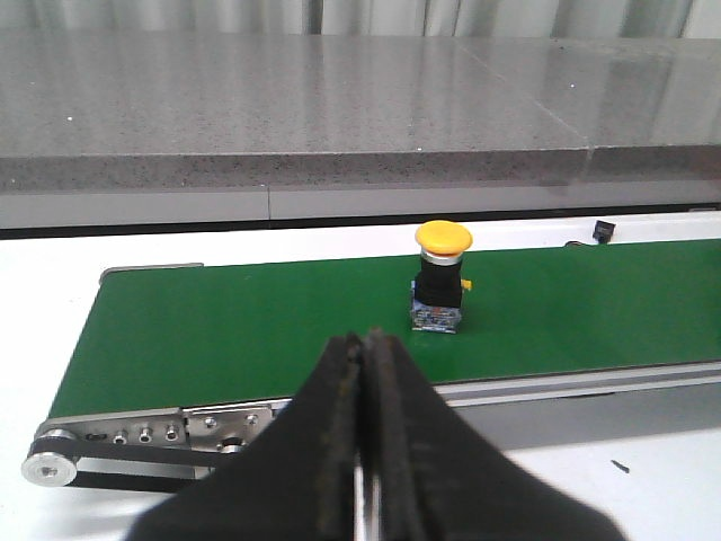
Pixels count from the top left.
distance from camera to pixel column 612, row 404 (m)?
approximately 0.437 m

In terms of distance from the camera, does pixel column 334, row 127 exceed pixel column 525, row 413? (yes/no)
yes

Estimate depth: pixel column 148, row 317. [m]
approximately 0.397 m

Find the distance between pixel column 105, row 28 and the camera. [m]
approximately 1.071 m

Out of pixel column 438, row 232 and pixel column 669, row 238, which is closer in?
pixel column 438, row 232

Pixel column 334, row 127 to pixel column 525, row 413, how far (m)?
approximately 0.394 m

